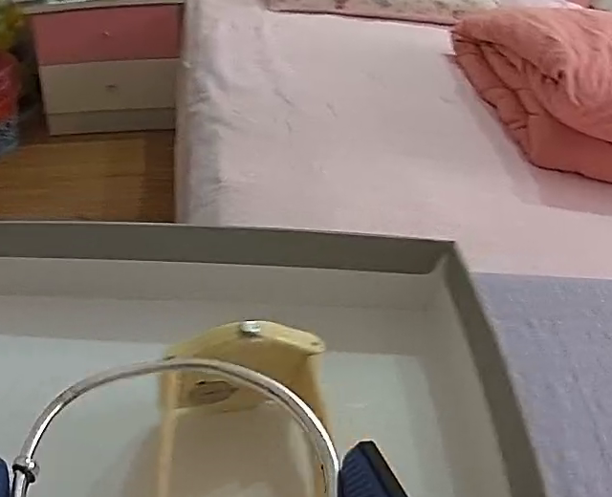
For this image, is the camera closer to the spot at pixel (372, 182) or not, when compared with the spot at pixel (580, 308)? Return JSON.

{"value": false}

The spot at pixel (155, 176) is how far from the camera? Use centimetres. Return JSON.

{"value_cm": 162.1}

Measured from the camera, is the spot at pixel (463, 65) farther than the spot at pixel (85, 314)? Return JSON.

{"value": true}

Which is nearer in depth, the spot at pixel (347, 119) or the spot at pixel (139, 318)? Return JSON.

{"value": "spot at pixel (139, 318)"}

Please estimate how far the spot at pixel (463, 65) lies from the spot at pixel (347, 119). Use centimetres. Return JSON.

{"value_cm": 44.7}

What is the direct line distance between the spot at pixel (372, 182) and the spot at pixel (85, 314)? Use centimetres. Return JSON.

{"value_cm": 72.4}

